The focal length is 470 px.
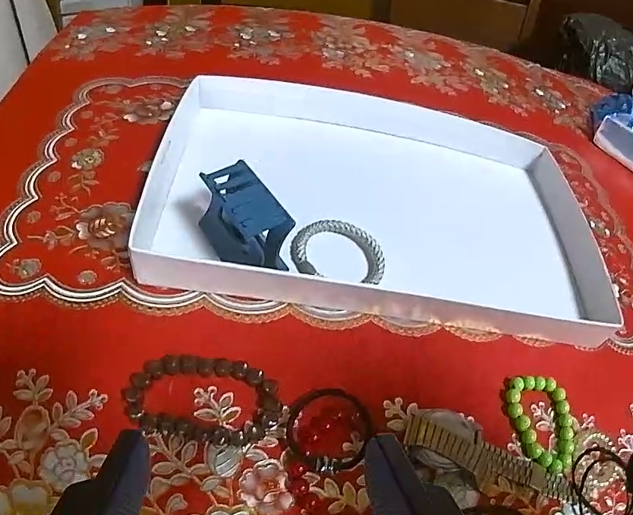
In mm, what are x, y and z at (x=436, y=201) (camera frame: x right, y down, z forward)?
(95, -46, 365)

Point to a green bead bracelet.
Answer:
(536, 420)

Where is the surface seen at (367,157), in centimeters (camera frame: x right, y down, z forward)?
(4.3, -8.4, 38.4)

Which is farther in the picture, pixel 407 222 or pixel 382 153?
pixel 382 153

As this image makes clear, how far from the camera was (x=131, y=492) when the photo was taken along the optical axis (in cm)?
8.9

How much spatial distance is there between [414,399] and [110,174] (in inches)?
10.42

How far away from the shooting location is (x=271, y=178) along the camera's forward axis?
343 mm

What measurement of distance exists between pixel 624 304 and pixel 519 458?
0.202m

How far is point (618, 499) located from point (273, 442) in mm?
234

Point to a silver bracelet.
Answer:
(337, 248)

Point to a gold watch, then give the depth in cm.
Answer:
(480, 451), 22.6 cm

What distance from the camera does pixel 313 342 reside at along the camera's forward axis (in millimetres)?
263

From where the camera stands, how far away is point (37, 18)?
68.3 cm

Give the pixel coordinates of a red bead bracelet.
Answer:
(325, 428)

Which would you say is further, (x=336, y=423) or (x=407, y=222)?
(x=407, y=222)

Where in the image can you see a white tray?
(587, 259)

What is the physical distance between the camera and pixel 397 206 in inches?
13.78

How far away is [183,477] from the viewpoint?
200mm

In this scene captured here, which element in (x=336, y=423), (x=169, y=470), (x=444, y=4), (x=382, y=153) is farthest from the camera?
(x=444, y=4)

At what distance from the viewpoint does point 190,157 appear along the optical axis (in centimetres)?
34.7

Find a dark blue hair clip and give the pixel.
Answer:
(241,211)

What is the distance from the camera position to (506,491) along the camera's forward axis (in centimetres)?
22.5

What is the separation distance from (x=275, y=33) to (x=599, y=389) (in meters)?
0.513
